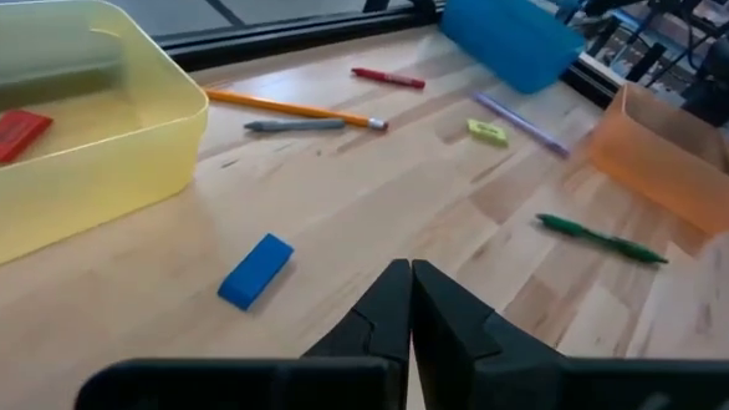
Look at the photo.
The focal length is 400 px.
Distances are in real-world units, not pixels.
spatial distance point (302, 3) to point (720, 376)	2790 millimeters
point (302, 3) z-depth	2494 millimeters
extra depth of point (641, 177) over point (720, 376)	409 millimeters
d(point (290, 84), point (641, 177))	397 millimeters
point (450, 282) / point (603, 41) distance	2796 millimeters
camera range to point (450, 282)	88 millimeters
